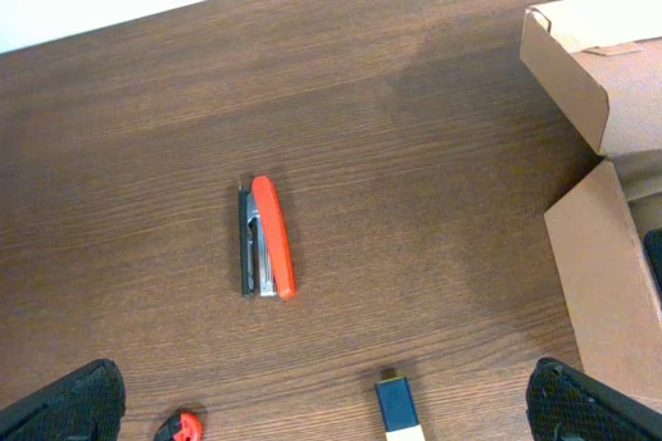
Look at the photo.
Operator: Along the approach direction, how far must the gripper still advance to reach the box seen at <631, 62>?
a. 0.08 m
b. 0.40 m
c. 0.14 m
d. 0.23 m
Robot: d. 0.23 m
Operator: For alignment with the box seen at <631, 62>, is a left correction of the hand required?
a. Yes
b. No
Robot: b. No
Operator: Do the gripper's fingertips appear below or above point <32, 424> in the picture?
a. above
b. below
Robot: a. above
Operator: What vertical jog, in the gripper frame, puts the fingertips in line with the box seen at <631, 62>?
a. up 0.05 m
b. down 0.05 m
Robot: a. up 0.05 m
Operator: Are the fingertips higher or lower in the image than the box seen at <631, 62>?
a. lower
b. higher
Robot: a. lower
